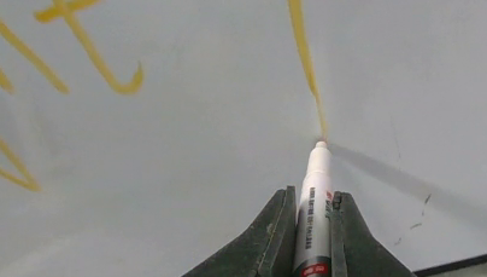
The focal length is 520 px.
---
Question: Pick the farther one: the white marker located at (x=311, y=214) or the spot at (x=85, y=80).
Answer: the spot at (x=85, y=80)

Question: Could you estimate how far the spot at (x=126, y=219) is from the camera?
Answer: 0.236 m

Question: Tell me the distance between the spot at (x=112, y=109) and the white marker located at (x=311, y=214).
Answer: 0.095 m

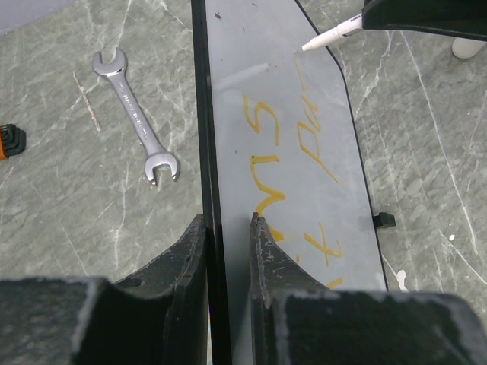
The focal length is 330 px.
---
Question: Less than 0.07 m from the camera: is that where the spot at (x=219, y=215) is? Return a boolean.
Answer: false

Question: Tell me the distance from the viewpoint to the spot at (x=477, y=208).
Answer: 0.393 m

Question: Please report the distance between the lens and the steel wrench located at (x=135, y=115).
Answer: 0.441 m

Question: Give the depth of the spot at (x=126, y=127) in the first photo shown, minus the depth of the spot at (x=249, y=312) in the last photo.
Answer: 0.080 m

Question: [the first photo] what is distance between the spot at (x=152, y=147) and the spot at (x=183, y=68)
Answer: 0.039 m

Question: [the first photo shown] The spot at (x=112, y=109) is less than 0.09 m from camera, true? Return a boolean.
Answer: false

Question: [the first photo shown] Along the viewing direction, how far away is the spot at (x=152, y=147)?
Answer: 0.207 m

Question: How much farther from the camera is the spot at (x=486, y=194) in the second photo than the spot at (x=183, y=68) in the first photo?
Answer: 0.216 m

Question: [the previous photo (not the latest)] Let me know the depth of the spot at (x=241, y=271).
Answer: 0.092 m

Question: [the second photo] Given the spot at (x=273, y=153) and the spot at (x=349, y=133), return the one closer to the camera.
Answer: the spot at (x=273, y=153)

